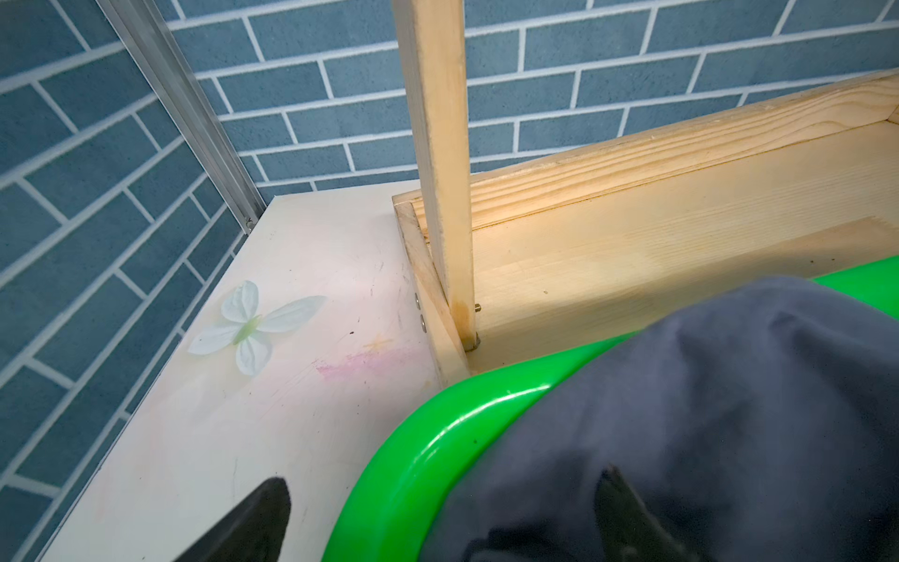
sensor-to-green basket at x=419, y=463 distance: 9 centimetres
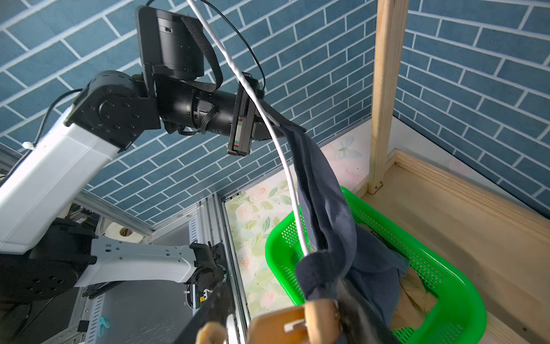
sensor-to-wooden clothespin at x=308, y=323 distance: 10 centimetres
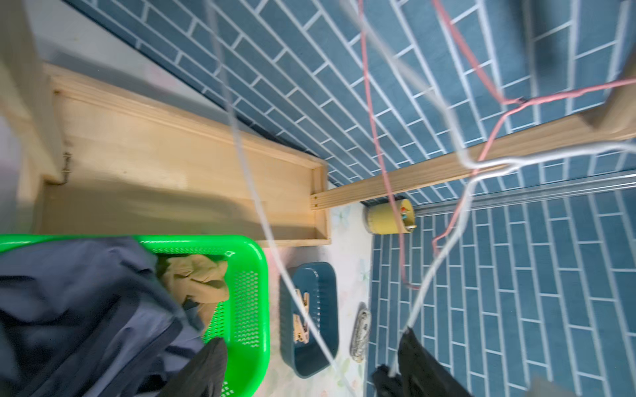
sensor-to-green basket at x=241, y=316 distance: 44 centimetres
